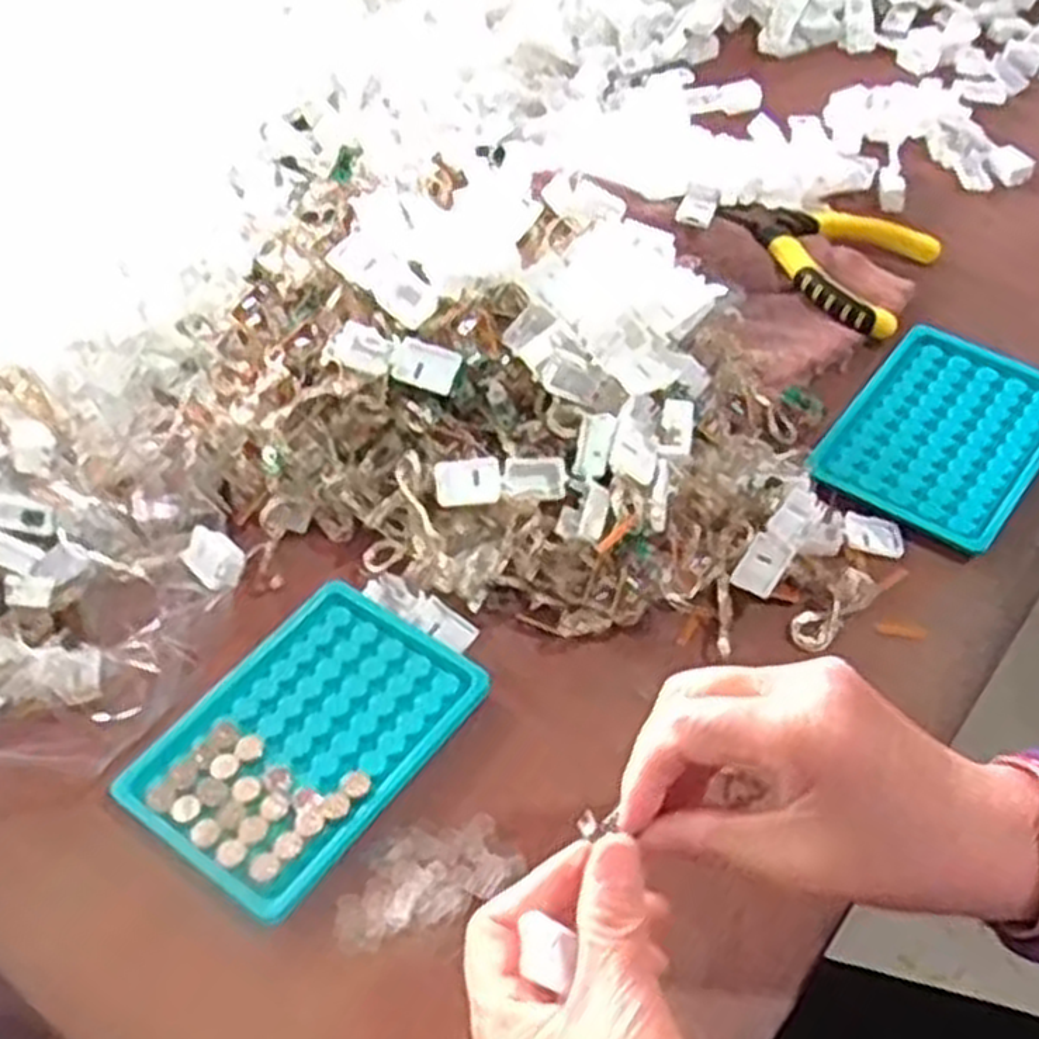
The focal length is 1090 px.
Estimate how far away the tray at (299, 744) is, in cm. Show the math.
Opposite edges: (407, 622), (187, 863)
Physical span ≈ 13.6 cm
Apparent span = √((407 - 187)² + (863 - 622)²) = 326 px
Depth = focal length × physical span / apparent span = 1090 × 13.6 / 326 = 45.5 cm
